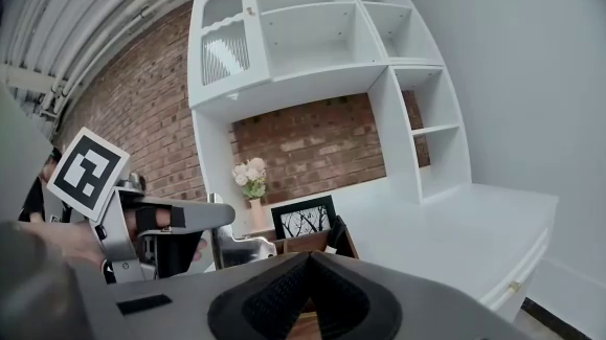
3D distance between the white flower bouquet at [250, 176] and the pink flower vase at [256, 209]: 173 mm
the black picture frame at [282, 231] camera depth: 273 mm
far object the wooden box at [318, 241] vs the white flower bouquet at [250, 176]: the white flower bouquet
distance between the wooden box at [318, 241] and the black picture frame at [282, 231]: 74 mm
